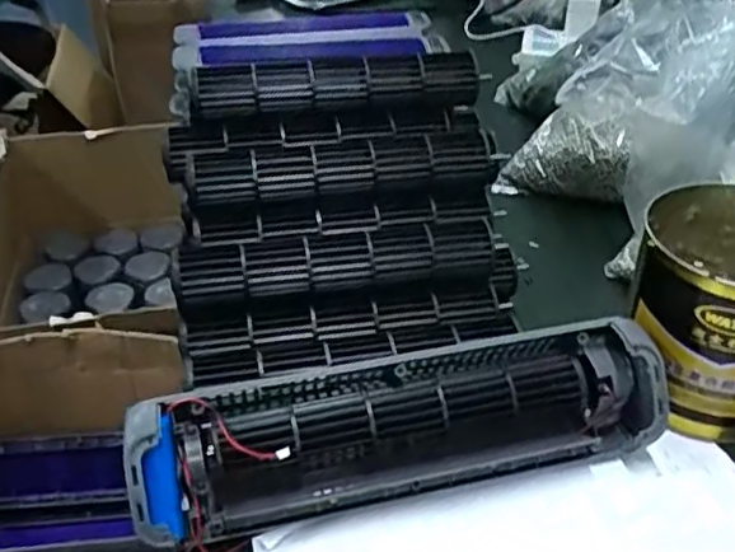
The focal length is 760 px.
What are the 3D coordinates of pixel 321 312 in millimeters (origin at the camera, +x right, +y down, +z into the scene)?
(-32, 25, 522)

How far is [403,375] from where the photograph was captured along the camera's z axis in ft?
1.458

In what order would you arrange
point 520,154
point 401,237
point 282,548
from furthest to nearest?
point 520,154 > point 401,237 > point 282,548

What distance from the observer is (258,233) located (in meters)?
0.533

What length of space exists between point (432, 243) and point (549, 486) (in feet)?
0.579

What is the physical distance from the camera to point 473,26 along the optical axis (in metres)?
1.021

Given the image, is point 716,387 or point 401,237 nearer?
point 716,387

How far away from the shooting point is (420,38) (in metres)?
0.849

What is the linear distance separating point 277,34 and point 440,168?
0.961ft

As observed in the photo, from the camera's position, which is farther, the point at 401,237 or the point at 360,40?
the point at 360,40

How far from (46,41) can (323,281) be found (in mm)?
984

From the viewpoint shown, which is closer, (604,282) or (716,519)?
(716,519)

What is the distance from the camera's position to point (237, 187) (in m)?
0.545

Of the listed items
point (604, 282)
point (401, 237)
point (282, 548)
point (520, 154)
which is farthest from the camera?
point (520, 154)

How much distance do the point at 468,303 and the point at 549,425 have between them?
0.110 metres

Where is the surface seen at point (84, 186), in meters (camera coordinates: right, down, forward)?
(-0.451, -0.143, 1.211)

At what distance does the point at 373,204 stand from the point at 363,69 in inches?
4.34

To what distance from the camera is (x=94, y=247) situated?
1.163 m

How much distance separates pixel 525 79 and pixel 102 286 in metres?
0.664

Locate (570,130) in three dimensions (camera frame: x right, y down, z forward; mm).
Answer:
(185, -133, 692)

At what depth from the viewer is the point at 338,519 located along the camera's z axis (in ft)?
1.422

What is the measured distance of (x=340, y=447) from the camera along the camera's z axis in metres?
0.438

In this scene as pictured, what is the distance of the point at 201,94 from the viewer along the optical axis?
54.7 cm
